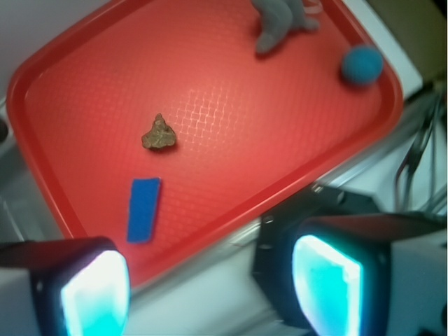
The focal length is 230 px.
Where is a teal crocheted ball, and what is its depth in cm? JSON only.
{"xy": [362, 64], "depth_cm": 23.2}
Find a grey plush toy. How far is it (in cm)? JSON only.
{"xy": [277, 21], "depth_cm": 22.8}
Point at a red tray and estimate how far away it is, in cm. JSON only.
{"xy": [85, 42], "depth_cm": 27.6}
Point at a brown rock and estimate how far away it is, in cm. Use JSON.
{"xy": [160, 135], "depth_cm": 23.7}
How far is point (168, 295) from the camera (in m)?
0.258
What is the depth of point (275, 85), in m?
0.256
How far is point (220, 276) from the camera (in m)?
0.255
